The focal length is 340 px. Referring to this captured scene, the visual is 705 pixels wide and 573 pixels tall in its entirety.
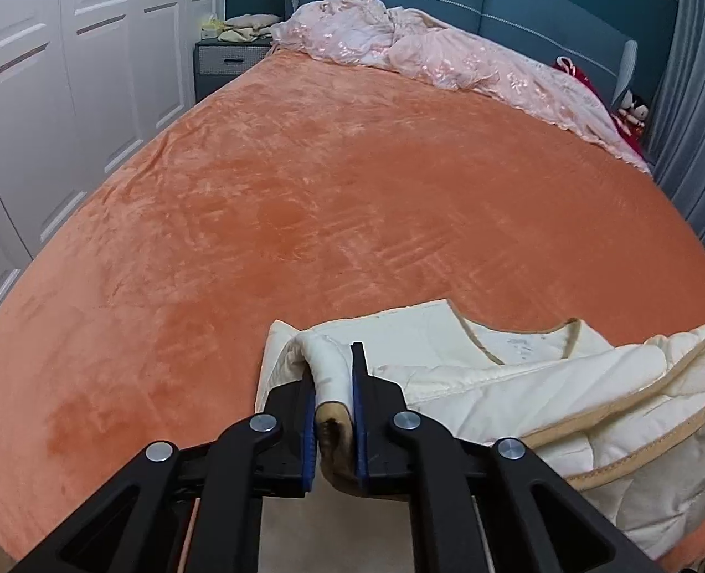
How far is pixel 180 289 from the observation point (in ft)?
1.082

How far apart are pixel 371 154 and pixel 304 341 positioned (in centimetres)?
54.4

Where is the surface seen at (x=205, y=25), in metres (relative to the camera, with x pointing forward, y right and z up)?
(1.262, -0.751, 1.354)

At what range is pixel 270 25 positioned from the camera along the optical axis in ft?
4.054

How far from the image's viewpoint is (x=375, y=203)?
489 millimetres

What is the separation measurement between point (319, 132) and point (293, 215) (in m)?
0.278

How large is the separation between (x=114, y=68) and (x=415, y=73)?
1.119 metres

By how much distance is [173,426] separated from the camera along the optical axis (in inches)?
9.41

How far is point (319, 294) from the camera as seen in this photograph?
36.5 cm

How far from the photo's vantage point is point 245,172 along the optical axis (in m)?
0.486

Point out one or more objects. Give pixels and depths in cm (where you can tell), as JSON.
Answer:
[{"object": "quilted jacket", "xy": [527, 395]}, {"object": "orange blanket", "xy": [333, 218], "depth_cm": 44.9}]

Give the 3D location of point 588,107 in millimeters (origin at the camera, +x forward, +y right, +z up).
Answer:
(1059, 1043, 745)

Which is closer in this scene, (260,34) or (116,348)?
(116,348)

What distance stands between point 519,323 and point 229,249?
0.362 m

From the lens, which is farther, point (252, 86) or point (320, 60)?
point (320, 60)

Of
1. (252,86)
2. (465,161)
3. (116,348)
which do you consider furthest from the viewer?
(252,86)

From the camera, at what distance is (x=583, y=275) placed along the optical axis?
1.524ft

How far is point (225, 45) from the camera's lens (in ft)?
4.149
